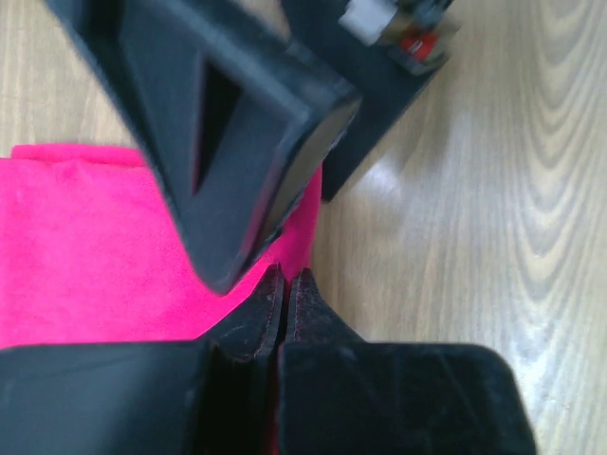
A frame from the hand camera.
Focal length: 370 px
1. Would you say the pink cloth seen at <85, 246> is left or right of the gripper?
left
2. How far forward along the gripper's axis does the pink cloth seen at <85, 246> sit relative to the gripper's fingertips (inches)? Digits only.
2.0
